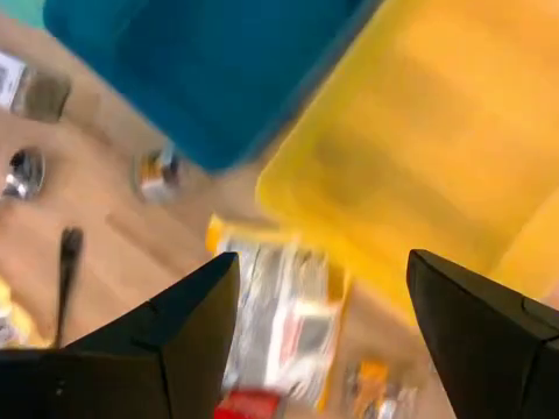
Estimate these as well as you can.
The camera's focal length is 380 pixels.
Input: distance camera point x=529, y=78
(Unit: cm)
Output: 27.3 centimeters
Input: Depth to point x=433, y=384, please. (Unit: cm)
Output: 29.6 centimeters
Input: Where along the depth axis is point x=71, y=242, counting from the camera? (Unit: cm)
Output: 35.3 centimeters
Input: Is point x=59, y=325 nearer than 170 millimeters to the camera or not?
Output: nope
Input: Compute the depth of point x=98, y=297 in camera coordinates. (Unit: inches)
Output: 13.9 inches
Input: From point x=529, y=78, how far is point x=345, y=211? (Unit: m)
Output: 0.170 meters
